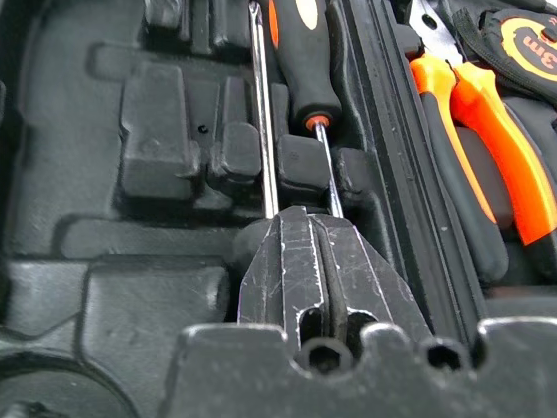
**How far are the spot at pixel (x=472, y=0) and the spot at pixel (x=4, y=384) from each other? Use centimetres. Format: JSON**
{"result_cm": 24.8}

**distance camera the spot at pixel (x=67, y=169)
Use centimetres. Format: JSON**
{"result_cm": 11.9}

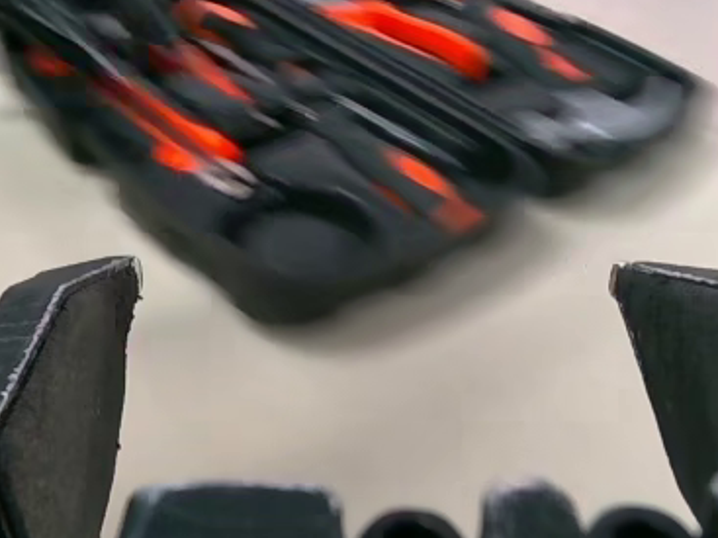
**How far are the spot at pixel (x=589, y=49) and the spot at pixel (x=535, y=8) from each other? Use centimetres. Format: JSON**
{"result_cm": 4.6}

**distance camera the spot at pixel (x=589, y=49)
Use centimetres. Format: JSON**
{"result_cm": 42.0}

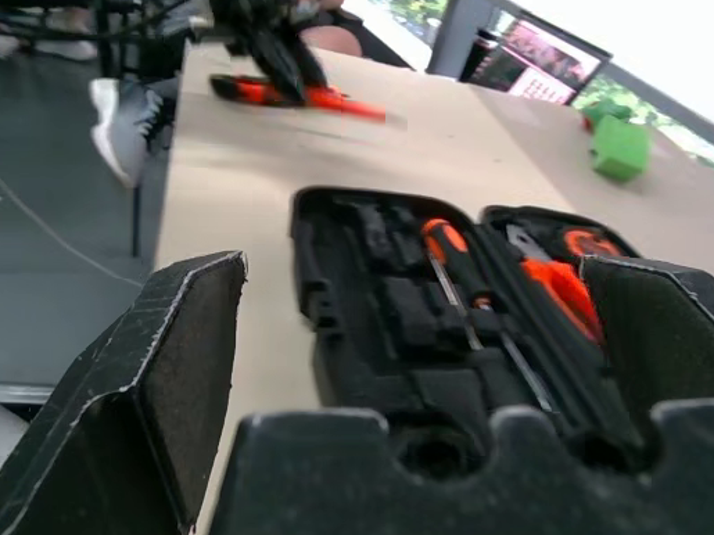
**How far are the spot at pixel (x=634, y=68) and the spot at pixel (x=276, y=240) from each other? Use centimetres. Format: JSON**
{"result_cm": 88.4}

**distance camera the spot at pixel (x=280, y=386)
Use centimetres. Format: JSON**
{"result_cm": 27.3}

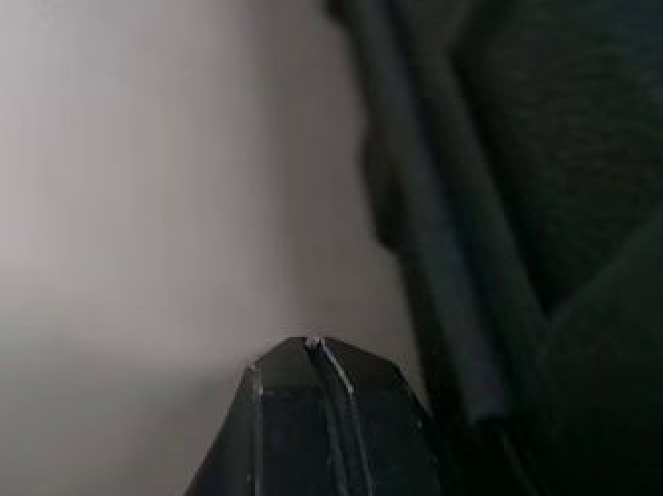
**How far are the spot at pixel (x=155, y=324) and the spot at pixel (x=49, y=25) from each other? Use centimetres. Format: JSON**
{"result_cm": 5.3}

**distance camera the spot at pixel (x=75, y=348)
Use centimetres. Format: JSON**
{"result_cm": 9.3}

